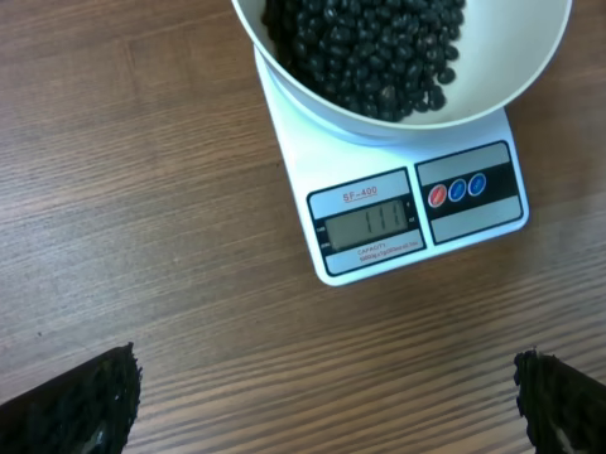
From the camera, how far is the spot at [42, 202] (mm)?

272 mm.

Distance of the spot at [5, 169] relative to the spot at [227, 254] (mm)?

148 mm.

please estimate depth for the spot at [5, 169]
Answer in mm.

273 mm.

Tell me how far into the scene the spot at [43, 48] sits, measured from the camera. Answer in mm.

279 mm.

